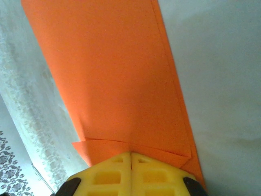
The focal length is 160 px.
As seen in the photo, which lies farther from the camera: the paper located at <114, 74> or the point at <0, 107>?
the point at <0, 107>
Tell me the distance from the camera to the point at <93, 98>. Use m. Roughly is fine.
0.10 m
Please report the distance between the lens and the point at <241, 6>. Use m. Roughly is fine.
0.04 m
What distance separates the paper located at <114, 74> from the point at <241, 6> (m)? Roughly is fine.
0.05 m
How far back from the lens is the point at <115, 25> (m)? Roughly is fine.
0.07 m
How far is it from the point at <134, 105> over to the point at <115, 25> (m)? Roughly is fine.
0.04 m
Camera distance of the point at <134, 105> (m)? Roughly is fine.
0.08 m
